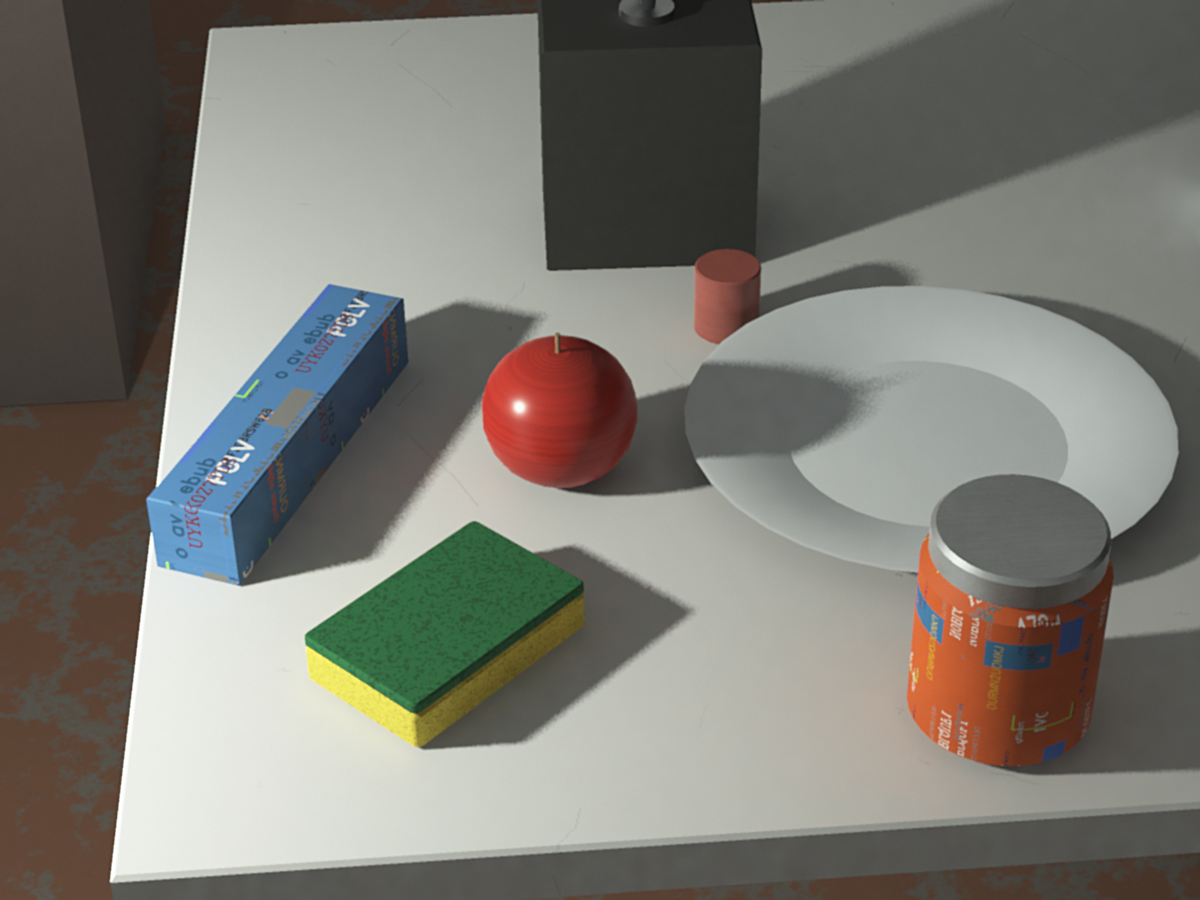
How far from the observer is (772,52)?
4.852 feet

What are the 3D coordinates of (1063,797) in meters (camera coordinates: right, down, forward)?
(0.189, 0.142, 0.947)

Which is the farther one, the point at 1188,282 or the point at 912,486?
the point at 1188,282

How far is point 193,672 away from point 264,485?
0.321 ft

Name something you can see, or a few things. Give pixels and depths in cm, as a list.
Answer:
- cylinder (725,293): 119.3 cm
- plate (919,415): 115.4 cm

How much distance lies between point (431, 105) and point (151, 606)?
0.482 meters

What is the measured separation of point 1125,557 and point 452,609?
0.314 meters

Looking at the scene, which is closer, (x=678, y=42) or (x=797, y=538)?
(x=797, y=538)

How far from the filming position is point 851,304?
3.985 feet

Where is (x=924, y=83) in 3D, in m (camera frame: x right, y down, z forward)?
(0.202, -0.228, 1.443)

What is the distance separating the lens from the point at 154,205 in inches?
110.65

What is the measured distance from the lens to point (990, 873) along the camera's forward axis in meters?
1.925

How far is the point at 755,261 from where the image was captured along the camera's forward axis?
3.956 ft

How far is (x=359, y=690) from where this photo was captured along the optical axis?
98.1cm

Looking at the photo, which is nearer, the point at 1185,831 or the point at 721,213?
the point at 1185,831

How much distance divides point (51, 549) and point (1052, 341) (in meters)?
1.347

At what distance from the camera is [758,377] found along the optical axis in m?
1.169

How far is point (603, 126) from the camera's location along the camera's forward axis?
121.9 cm
